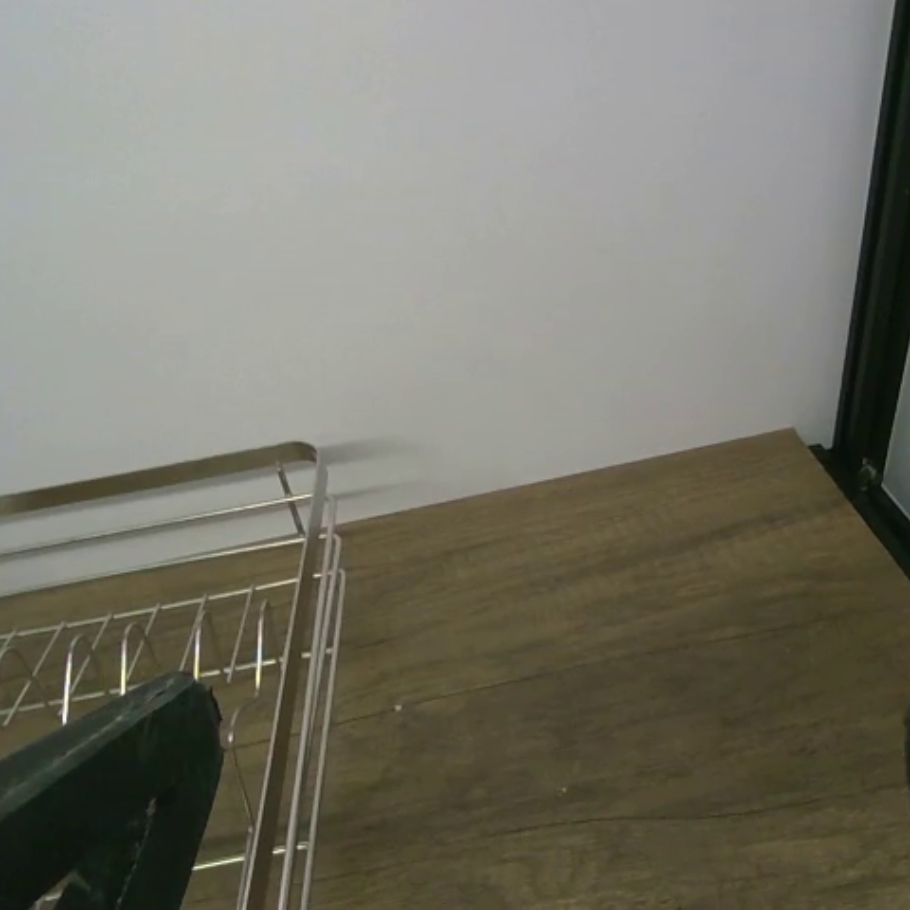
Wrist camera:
Would the gripper still be short of the rack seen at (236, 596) after advancing 70 cm in the direction it points? True or false?
False.
